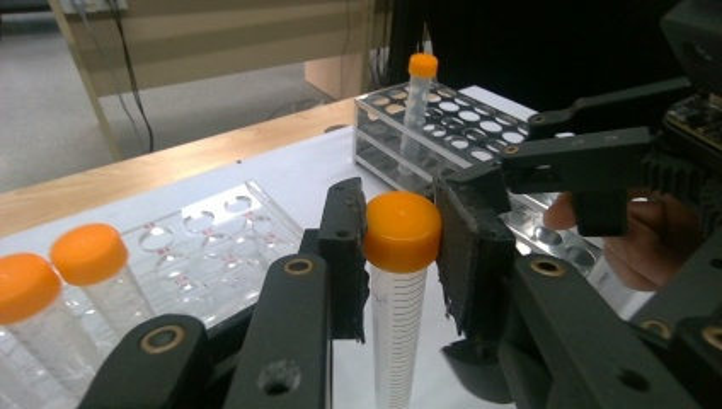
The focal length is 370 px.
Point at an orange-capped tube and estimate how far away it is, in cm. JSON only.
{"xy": [402, 237], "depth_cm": 8.9}
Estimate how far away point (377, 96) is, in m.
0.35
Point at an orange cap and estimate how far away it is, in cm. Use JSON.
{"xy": [89, 251], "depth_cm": 12.4}
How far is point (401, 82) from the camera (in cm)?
151.4
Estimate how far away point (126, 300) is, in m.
0.14
